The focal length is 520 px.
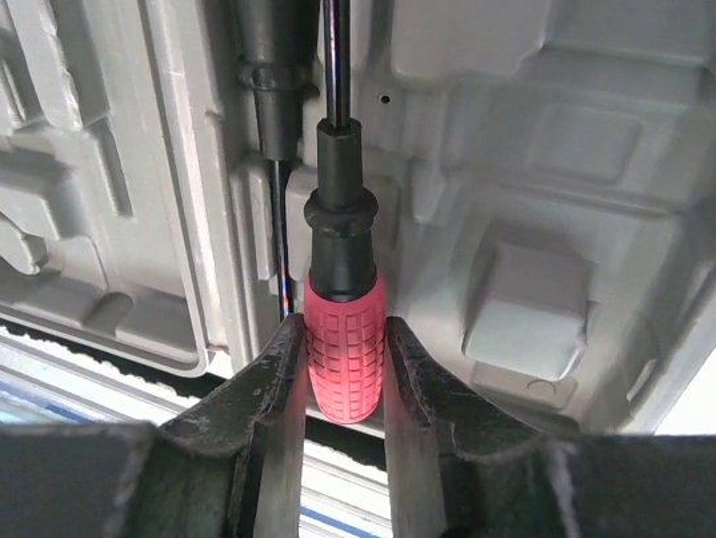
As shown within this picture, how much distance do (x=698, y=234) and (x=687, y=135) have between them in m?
0.022

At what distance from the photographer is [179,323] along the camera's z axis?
7.34 inches

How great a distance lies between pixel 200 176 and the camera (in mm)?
128

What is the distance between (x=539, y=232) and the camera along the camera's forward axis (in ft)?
0.413

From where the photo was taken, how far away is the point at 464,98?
0.108 metres

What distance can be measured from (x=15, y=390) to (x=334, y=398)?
24.2cm

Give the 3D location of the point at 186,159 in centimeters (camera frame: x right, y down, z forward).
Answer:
(-4.2, -2.7, 12.7)

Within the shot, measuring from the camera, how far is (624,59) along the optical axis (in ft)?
0.313

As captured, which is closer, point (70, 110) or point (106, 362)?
point (70, 110)

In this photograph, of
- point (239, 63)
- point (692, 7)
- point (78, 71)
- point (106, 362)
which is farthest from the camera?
point (106, 362)

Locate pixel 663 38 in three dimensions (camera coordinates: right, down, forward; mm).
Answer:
(54, -41, 91)

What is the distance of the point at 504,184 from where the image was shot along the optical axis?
0.121 m

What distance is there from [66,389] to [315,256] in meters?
0.224

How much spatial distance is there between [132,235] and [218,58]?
0.088 metres

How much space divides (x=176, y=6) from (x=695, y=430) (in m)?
0.179

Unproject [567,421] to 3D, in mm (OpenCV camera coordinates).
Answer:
(65, 47, 162)

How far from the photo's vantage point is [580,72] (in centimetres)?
9.9

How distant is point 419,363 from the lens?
0.104 meters

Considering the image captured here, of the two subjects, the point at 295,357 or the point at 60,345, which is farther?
the point at 60,345

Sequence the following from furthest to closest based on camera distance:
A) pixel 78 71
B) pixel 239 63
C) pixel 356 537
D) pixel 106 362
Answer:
1. pixel 356 537
2. pixel 106 362
3. pixel 78 71
4. pixel 239 63

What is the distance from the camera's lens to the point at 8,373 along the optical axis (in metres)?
0.288

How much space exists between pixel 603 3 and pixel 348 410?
114mm

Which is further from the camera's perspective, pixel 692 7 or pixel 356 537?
pixel 356 537
